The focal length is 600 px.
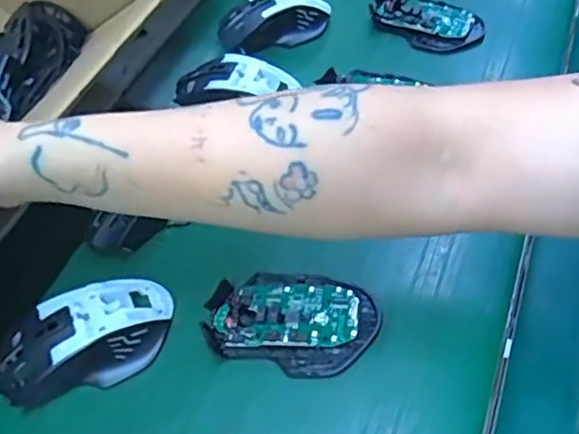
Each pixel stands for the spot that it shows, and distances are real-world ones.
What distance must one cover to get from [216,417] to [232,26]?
38.6 centimetres

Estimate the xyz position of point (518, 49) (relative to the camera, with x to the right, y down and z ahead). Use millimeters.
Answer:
(228, -167, 576)

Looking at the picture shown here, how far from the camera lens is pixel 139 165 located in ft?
1.079

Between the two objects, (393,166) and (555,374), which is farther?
(555,374)

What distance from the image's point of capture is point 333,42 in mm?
617

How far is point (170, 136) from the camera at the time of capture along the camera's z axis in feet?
1.079

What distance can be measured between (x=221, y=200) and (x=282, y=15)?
32.9 cm

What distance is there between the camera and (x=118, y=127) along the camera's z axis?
33.3 cm

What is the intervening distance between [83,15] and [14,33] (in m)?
0.072

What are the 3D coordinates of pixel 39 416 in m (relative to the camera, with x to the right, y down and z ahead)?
(-0.158, 0.128, 0.412)

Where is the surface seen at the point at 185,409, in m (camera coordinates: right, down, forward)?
(-0.068, 0.128, 0.414)

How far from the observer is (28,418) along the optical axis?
0.412m

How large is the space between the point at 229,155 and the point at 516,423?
0.240 m

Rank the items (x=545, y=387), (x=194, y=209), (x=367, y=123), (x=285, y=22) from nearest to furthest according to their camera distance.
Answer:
(x=367, y=123) < (x=194, y=209) < (x=545, y=387) < (x=285, y=22)

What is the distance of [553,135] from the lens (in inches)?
10.54

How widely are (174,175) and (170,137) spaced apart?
2.0 cm

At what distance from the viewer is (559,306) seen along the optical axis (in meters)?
0.395

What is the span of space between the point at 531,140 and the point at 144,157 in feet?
0.646

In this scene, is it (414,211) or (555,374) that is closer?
(414,211)

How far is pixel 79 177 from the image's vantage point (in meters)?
0.334

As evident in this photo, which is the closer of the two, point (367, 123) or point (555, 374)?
point (367, 123)

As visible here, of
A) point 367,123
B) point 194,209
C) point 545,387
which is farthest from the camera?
point 545,387

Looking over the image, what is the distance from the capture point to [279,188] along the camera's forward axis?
32.0 cm
